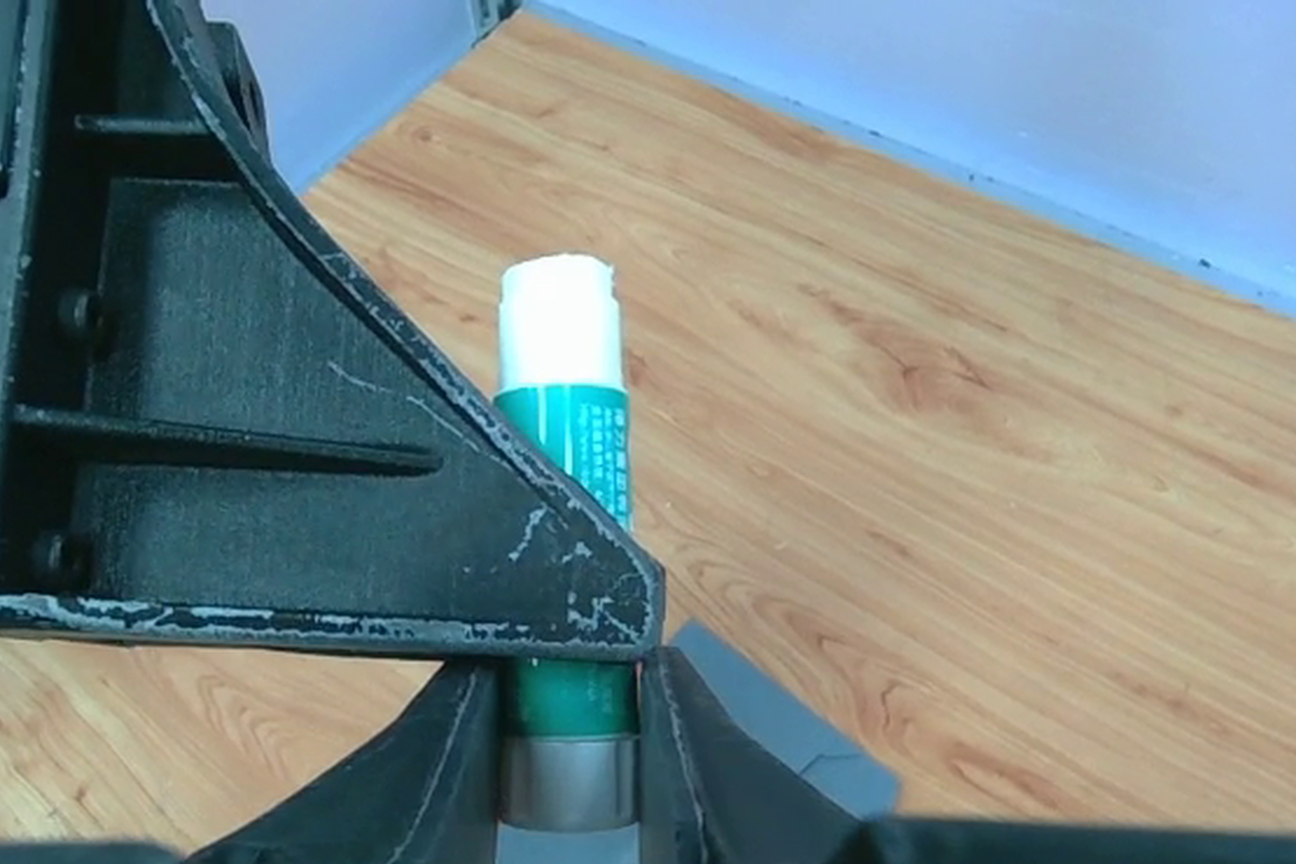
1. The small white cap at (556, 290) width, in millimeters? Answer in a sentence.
The true width of the small white cap at (556, 290) is 17 mm.
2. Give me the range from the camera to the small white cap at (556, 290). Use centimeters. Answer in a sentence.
The camera sees the small white cap at (556, 290) at a depth of 14.1 cm.
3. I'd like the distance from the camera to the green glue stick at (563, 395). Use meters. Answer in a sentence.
In this image, the depth of the green glue stick at (563, 395) is roughly 0.138 m.
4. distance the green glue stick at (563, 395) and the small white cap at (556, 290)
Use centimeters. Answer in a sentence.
Measured point to point, the green glue stick at (563, 395) and the small white cap at (556, 290) are 1.6 cm apart.
